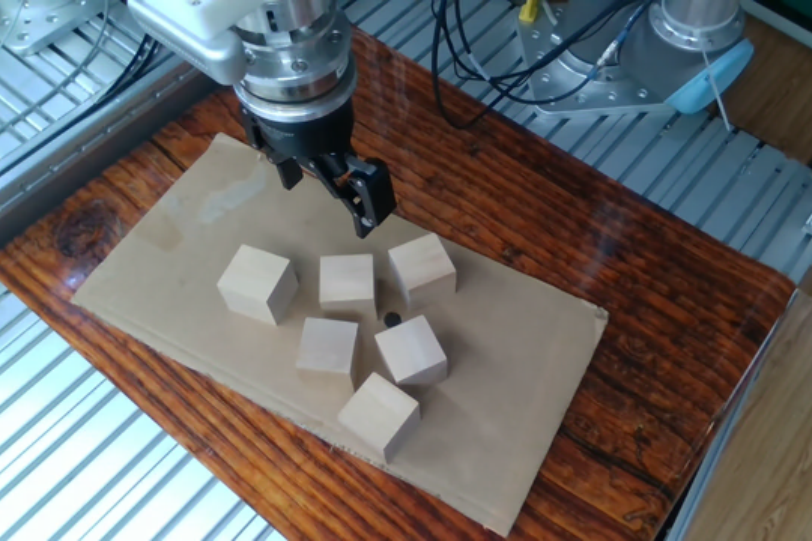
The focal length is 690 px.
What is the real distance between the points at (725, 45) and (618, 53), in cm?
14.5
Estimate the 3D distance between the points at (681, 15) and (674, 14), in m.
0.011
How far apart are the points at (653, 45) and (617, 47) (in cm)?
6.6
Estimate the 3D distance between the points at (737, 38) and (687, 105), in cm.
9.6
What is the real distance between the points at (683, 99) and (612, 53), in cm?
12.2
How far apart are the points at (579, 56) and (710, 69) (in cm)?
20.8
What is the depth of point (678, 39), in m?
0.828
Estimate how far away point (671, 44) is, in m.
0.836
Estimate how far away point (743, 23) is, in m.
0.833
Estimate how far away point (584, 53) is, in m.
0.982
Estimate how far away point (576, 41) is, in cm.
97.7
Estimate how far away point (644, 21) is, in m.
0.885
